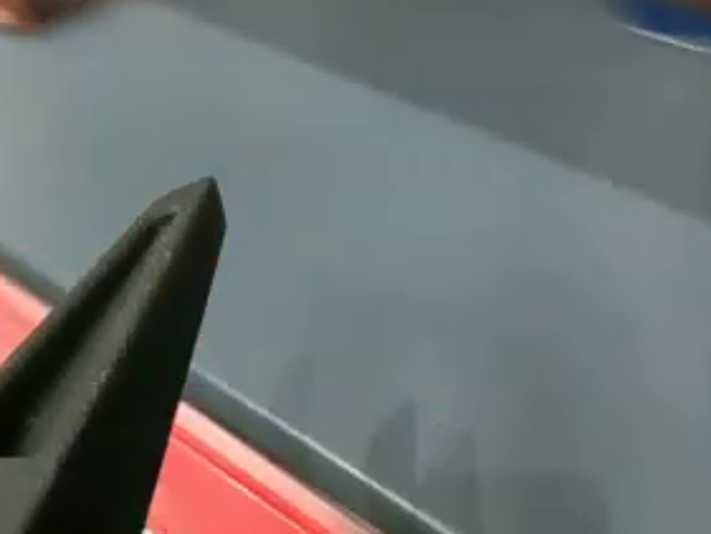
Query: Is it more than 600 mm from the camera to the spot at pixel (459, 54)? Reply YES or NO.
Result: NO
Query: What's the camera's distance to the spot at pixel (641, 11)? (Unit: mm)
Result: 244
Query: Depth reading at the spot at pixel (580, 370)? (Unit: mm)
Result: 170
Query: Measure how far the spot at pixel (525, 358) and the spot at pixel (641, 11) are from each other. (Unit: mm)
Result: 132
Query: Is the spot at pixel (188, 3) or the spot at pixel (525, 358) the nearer one?
Result: spot at pixel (525, 358)
Query: What's the distance from my viewpoint to the spot at pixel (704, 401)? (Unit: mm)
Result: 161
